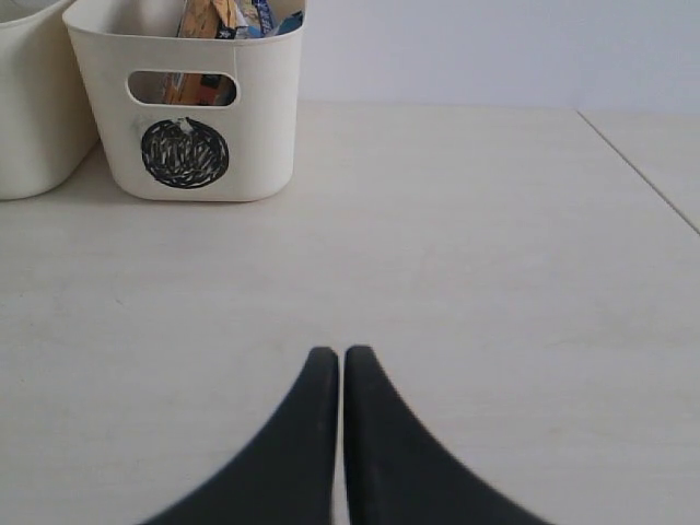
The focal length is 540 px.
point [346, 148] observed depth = 581mm
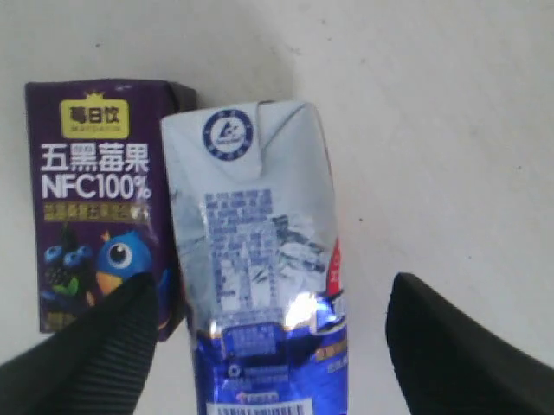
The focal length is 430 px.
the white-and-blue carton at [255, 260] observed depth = 122mm
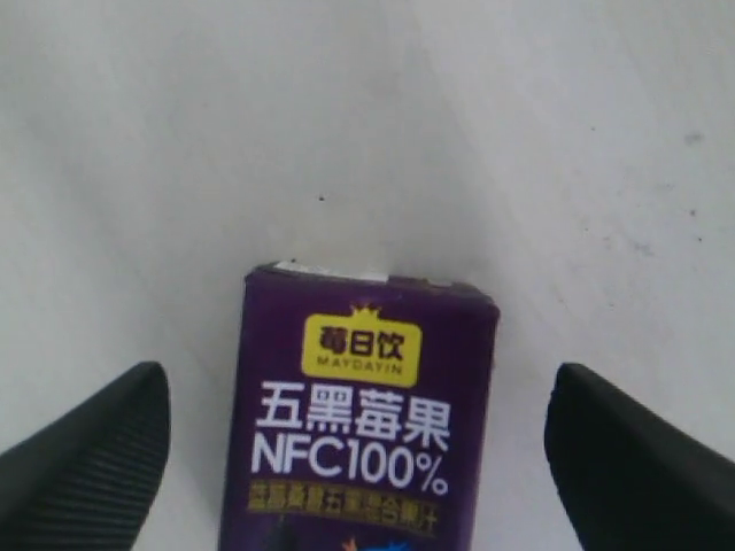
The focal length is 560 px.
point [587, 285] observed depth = 139mm
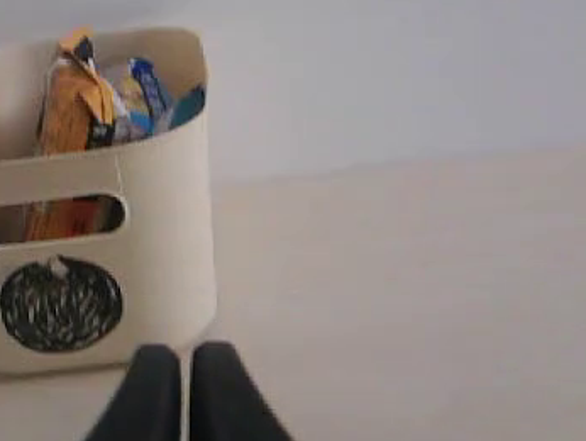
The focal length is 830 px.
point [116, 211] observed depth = 476mm
